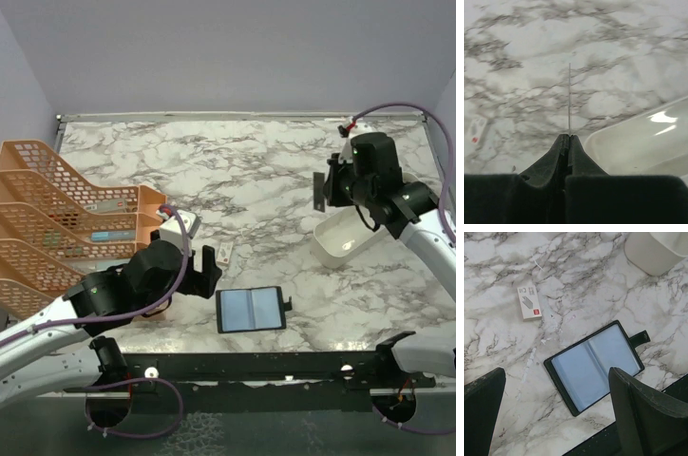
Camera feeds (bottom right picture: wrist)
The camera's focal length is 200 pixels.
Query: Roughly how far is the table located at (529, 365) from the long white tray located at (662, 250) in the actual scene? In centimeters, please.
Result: 29.0
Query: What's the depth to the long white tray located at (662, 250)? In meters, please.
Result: 0.344
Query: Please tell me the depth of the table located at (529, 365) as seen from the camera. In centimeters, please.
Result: 31.9
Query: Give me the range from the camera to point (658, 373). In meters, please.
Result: 0.385
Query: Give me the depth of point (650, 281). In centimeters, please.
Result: 41.4
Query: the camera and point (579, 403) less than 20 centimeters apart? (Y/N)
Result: N
